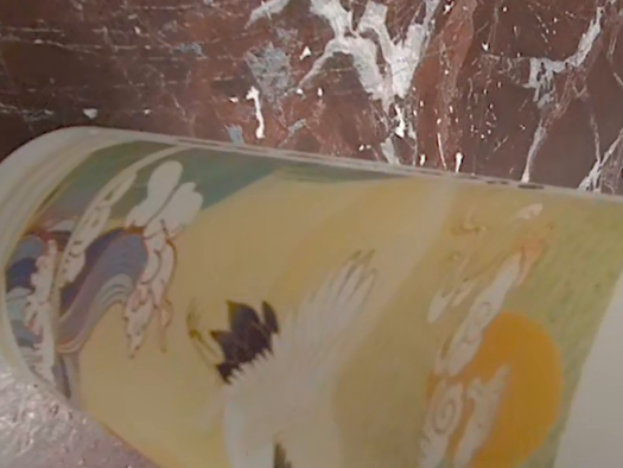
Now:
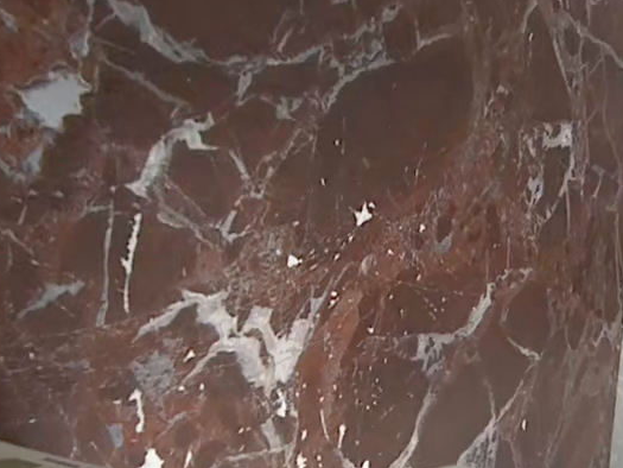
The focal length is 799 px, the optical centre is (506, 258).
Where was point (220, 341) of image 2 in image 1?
[335, 39]
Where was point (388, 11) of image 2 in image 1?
out of view
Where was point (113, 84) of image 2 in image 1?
out of view
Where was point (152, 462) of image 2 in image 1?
hidden
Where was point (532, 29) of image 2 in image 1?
out of view
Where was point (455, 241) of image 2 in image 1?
out of view
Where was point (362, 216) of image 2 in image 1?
out of view
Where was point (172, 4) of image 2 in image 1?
out of view
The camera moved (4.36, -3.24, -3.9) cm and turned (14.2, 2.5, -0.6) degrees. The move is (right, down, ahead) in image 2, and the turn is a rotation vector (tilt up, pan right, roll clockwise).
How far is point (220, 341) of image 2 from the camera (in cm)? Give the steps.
In image 1: (335, 39)
Lens distortion: small, but non-square pixels can throw off triangulation
Depth ≈ 31.2 cm
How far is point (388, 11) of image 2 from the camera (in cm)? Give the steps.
In image 1: out of view, so can't triangulate
Depth ≈ 38.6 cm
